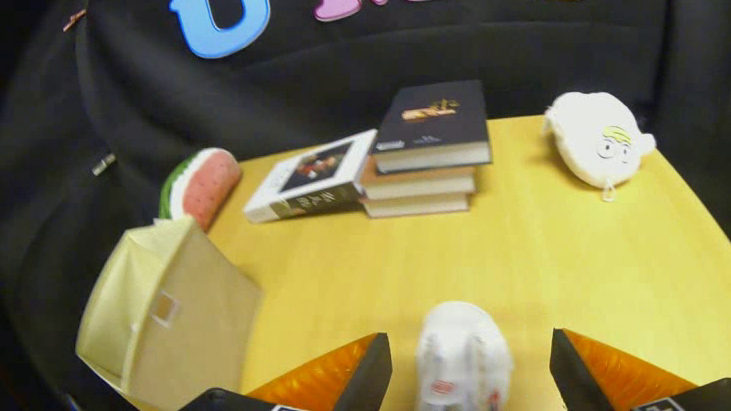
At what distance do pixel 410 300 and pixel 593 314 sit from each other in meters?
0.213

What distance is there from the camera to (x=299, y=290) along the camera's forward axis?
45.5 centimetres

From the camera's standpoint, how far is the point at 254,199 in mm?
626

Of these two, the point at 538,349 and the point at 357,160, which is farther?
the point at 357,160

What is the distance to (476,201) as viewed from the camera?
1.561 ft

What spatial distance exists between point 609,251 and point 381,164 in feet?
1.101

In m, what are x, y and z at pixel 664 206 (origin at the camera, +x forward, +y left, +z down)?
(0.324, -0.417, 0.001)

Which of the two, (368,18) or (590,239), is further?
(368,18)

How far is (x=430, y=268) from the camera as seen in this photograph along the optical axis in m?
0.405

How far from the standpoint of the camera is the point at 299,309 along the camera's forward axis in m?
0.426

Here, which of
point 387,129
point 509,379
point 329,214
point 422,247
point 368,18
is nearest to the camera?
point 509,379

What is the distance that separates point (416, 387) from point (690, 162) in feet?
3.145

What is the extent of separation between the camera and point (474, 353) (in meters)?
0.233

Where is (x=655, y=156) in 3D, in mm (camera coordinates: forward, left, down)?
(404, -497, -106)

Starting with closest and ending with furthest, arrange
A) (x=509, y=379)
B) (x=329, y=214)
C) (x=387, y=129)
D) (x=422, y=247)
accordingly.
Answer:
(x=509, y=379), (x=422, y=247), (x=387, y=129), (x=329, y=214)

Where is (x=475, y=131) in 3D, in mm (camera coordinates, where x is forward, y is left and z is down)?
(417, -145, -117)

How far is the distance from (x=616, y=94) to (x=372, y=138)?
2.250 feet

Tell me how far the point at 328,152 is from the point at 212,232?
322 mm

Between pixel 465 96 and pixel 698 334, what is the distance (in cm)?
54.7

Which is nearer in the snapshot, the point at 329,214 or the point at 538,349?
the point at 538,349

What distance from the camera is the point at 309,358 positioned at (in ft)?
1.177

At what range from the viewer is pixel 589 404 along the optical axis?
2.78 inches

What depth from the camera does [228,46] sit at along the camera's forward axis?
74.4 cm
